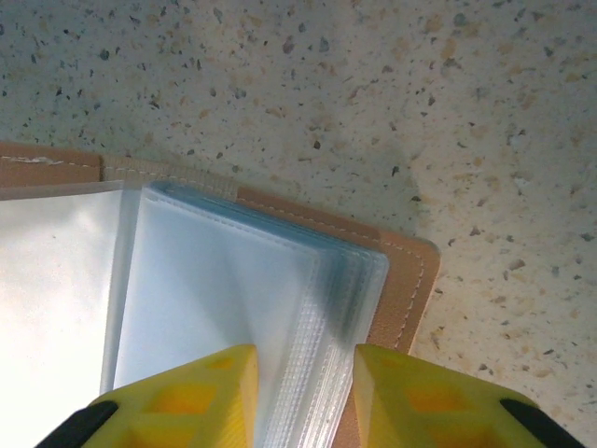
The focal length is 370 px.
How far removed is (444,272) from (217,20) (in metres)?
0.094

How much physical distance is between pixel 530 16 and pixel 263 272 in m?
0.086

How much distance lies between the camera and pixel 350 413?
106 mm

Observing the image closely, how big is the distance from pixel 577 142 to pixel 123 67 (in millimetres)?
127

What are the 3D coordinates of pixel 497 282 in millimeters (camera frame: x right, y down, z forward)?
(50, 14, 91)

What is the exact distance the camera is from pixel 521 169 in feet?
0.281

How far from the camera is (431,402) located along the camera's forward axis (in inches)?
2.80

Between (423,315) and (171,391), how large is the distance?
0.065 m

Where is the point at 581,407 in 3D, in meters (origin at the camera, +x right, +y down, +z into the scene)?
(0.070, 0.044, 0.090)

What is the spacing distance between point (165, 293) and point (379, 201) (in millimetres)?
67

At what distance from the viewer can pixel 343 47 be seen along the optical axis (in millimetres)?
94

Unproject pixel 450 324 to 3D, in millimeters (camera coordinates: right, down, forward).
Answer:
(40, 26, 96)

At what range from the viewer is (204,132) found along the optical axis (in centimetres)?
11.0

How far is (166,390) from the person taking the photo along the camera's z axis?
70 millimetres

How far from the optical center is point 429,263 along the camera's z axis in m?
0.095

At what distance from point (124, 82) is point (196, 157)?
0.114ft

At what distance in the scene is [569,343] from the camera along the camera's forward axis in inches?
3.47

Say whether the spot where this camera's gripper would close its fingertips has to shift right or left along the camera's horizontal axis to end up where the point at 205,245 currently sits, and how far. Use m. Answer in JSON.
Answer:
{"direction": "left", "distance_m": 0.027}

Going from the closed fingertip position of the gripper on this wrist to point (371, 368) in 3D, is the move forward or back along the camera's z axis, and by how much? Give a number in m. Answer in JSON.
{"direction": "back", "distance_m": 0.018}

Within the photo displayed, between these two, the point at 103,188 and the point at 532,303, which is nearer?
the point at 532,303

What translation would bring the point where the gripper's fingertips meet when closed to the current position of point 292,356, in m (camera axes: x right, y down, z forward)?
(-0.003, 0.000, 0.006)

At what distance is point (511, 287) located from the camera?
0.296ft

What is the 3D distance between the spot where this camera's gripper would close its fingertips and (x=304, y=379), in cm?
1.0

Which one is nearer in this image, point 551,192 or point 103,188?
point 551,192
